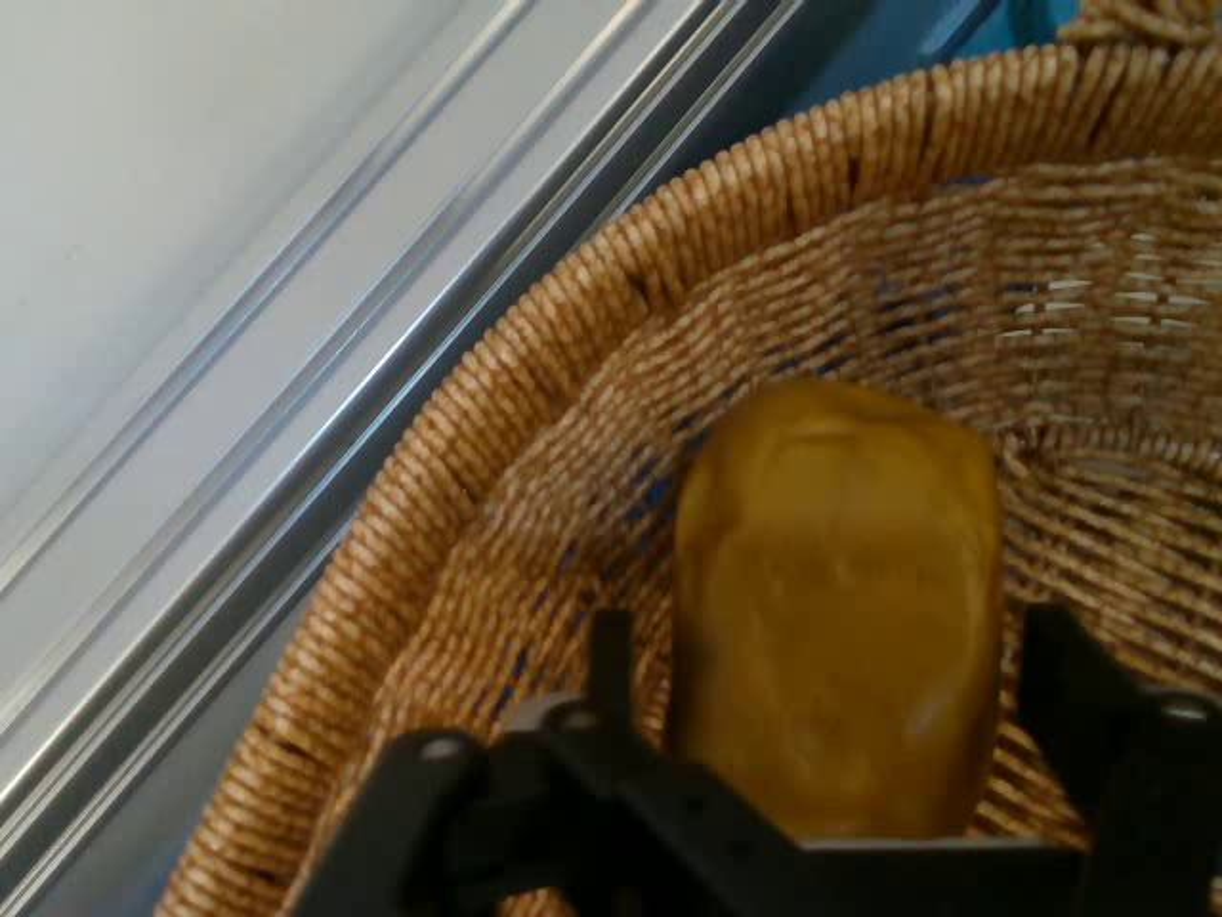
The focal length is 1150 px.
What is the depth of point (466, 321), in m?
0.322
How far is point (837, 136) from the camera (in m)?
0.191
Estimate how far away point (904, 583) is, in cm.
18.3
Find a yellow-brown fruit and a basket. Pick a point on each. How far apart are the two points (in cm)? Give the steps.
Yellow-brown fruit: at (841, 591), depth ~ 18.4 cm
Basket: at (478, 478), depth ~ 19.9 cm
Difference in the image plane ~ 6.2 cm
Depth difference = 19.9 - 18.4 = 1.5 cm
Distance = sqrt(difference in the image plane**2 + depth difference**2) = sqrt(6.2**2 + 1.5**2) = 6.4 cm
